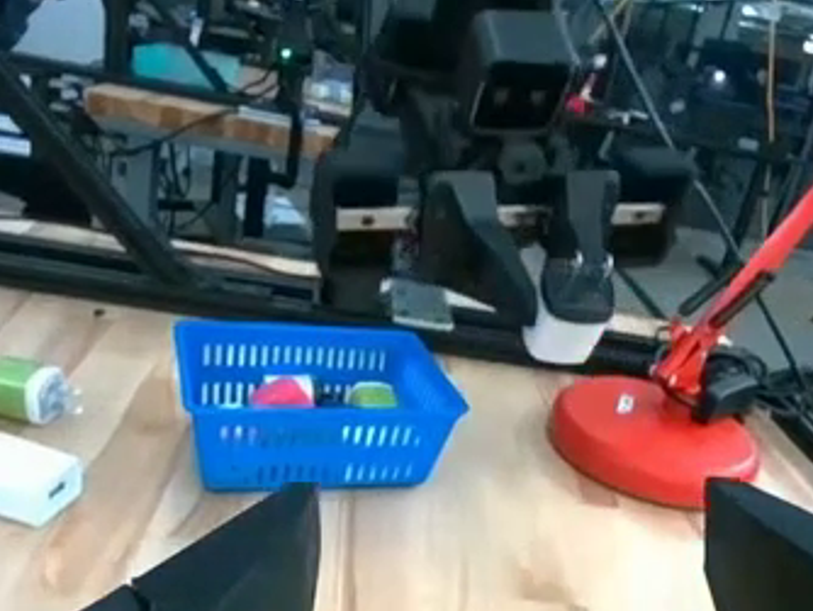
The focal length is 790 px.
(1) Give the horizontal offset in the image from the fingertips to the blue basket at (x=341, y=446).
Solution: 7.1 cm to the left
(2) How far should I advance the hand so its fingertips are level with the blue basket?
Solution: 29.4 cm
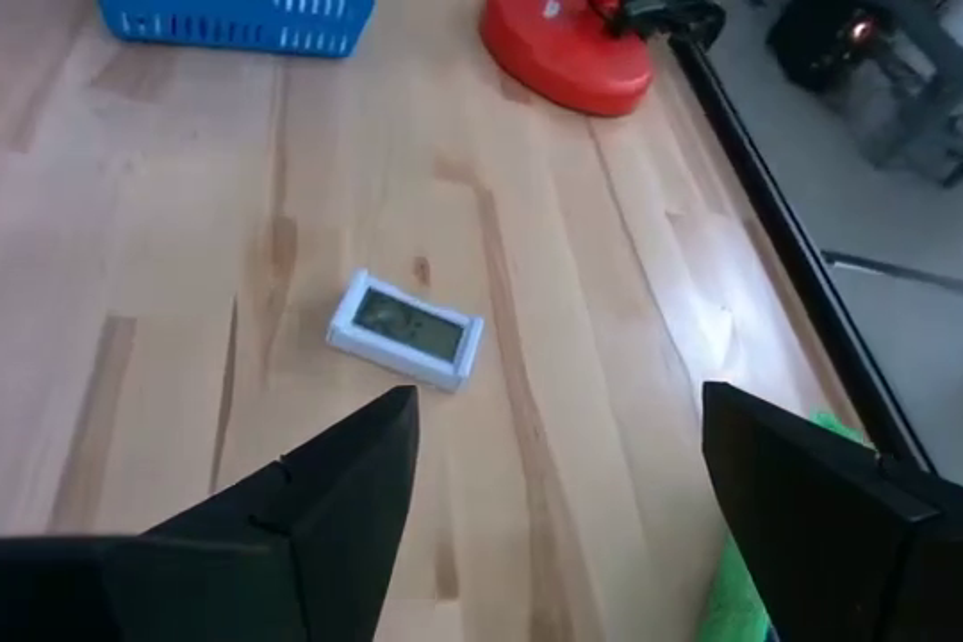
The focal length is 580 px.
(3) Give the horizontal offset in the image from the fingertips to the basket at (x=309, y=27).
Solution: 12.9 cm to the left
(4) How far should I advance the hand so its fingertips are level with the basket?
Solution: 27.2 cm
